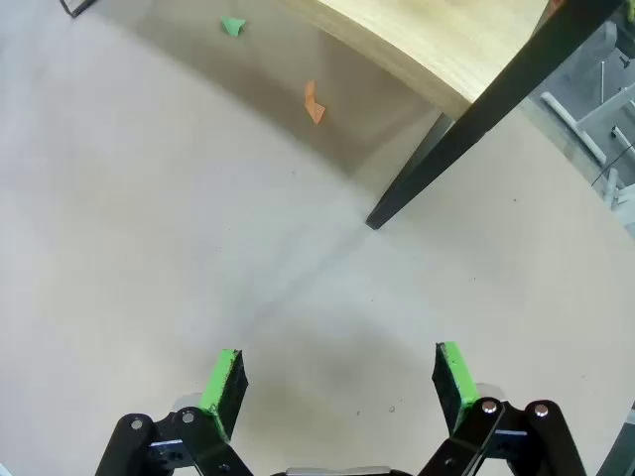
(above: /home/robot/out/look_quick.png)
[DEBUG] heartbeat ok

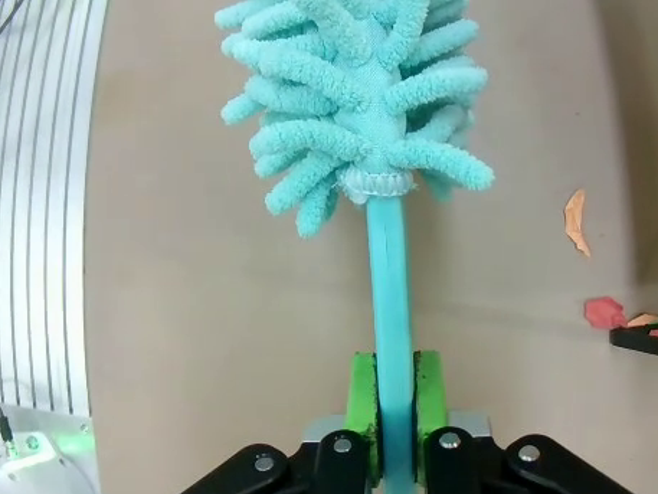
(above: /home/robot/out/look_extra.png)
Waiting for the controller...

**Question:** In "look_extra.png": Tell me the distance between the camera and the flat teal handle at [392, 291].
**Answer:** about 127 millimeters

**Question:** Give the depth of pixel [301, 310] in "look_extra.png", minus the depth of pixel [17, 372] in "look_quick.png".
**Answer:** 142 millimeters

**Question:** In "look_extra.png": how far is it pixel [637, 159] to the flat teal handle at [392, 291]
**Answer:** about 298 millimeters

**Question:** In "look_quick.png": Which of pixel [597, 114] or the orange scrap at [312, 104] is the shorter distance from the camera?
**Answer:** the orange scrap at [312, 104]

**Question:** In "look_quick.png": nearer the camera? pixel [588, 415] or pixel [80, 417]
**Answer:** pixel [80, 417]

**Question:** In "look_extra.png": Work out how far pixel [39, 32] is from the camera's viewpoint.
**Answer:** about 585 millimeters

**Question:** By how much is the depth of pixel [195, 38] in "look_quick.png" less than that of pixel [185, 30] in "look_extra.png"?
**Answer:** 108 millimeters

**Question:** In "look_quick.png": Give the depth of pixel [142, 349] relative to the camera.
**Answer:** about 238 millimeters

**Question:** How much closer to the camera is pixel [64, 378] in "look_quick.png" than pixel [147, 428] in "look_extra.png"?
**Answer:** 149 millimeters

